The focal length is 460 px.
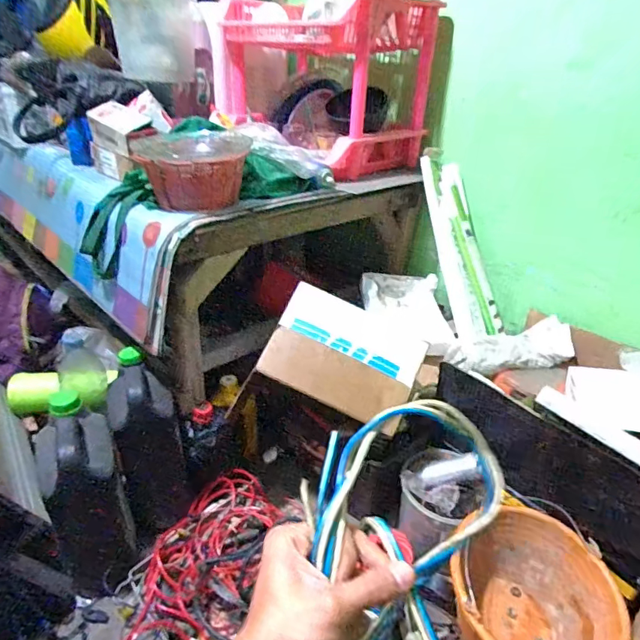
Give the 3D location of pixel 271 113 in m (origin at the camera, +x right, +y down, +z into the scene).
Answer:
(-0.134, -0.567, 1.251)

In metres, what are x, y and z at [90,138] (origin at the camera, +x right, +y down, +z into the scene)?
(-0.519, -0.411, 1.032)

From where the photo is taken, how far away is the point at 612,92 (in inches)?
32.87

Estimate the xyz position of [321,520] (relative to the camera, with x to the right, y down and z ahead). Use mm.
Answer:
(1, 135, 307)

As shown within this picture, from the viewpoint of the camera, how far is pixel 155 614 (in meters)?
0.748

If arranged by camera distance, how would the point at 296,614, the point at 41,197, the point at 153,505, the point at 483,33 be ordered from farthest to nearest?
the point at 41,197 > the point at 483,33 > the point at 153,505 > the point at 296,614

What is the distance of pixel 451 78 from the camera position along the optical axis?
1059mm

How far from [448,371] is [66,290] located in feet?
3.254

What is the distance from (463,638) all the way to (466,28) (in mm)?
1193

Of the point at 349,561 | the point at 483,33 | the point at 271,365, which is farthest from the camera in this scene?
the point at 483,33

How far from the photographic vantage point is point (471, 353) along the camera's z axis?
990mm

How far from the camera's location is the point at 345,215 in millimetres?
1065

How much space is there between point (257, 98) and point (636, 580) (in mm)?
1295

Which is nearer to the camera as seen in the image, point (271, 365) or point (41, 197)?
point (271, 365)

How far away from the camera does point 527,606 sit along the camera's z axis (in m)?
0.810

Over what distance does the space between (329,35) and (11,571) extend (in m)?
1.091

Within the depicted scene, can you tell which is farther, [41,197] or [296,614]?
[41,197]

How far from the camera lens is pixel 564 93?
903mm

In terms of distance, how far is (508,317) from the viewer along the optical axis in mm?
1158

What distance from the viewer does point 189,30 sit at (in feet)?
3.667

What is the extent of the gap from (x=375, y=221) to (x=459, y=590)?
0.801m

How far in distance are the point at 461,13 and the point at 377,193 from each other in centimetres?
41.1
